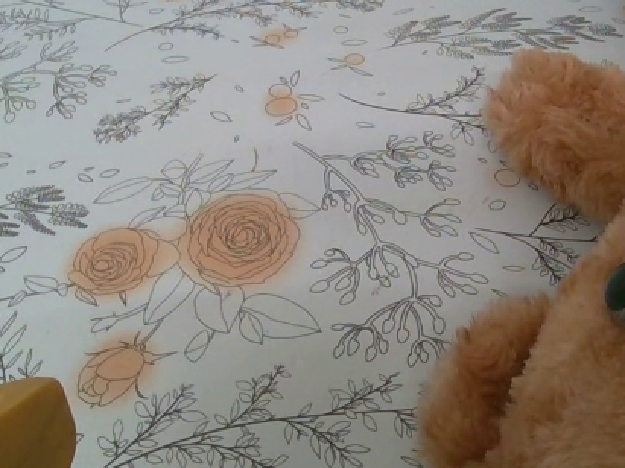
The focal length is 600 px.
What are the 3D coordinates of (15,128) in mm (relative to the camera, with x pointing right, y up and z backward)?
(-117, 42, -246)

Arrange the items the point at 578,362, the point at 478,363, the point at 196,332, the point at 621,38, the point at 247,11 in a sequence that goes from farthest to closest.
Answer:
the point at 247,11
the point at 621,38
the point at 196,332
the point at 478,363
the point at 578,362

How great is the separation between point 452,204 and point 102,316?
119 millimetres

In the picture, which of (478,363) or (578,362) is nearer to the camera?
(578,362)

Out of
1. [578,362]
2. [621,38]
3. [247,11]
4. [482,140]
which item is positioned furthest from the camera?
[247,11]

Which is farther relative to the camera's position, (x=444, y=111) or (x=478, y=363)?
(x=444, y=111)

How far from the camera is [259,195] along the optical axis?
0.217 meters

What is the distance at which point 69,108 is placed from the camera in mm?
251

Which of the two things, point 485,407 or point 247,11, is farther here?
point 247,11

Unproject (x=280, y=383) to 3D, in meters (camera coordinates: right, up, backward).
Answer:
(-0.009, -0.042, -0.174)

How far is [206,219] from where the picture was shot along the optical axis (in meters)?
0.212

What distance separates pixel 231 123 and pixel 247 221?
5.0cm

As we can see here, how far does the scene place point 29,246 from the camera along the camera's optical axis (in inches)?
8.28

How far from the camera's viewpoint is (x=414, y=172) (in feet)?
0.715

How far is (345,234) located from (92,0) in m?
0.193

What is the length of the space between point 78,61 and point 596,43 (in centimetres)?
23.4

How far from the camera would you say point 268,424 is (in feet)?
0.551

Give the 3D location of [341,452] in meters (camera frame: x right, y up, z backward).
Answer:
(0.008, -0.057, -0.162)

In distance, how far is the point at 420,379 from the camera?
172 mm

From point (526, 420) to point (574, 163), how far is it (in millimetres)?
90

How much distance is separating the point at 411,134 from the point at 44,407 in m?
0.169

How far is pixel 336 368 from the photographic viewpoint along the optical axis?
17.6 cm

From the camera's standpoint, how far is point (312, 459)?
162mm
